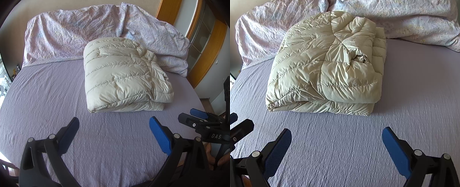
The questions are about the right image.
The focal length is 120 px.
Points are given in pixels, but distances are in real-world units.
Measure the straight-line distance from pixel [259, 128] to pixel [247, 85].
Between pixel [259, 128] and pixel [247, 85], the distance is 26.2 centimetres.
What's the z-distance of pixel [266, 61] from the camera?
Measured from the camera, pixel [266, 61] is 44.8 centimetres away.
Distance to pixel [247, 85] exceeds distance to pixel [398, 5] by how much?
Pixel [247, 85] is farther from the camera than pixel [398, 5] by 9.7 centimetres.
When you look at this picture and think about how far things are from the camera, which would you say is nearer, pixel [372, 166] or pixel [267, 14]?
Depth-wise, of pixel [372, 166] and pixel [267, 14], the nearer is pixel [372, 166].
How far is pixel [259, 128] from me, looking through this camera?
Seen from the camera, pixel [259, 128] lies at a depth of 25.5 centimetres.
Depth reading at pixel [279, 179]?
Pixel [279, 179] has a depth from the camera of 17.5 centimetres.
If you stretched a string from pixel [267, 14] straight to pixel [398, 5], how long would it be?
Going straight from pixel [267, 14] to pixel [398, 5] covers 51.2 centimetres.
